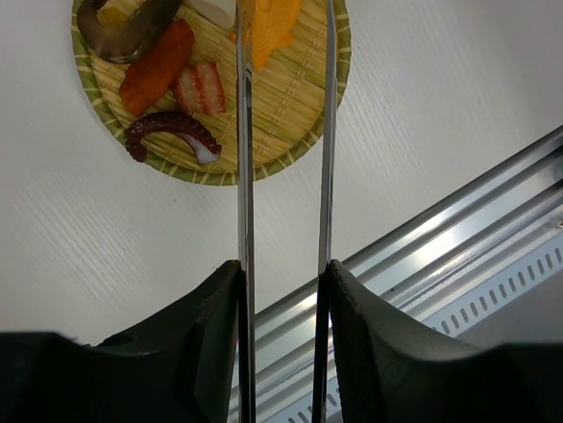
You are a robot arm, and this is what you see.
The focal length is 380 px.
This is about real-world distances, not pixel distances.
distance the point at x=306, y=251 to the point at x=544, y=195 = 229 millimetres
depth at the point at x=19, y=224 = 271 millimetres
the point at x=544, y=195 depth estimate = 346 millimetres
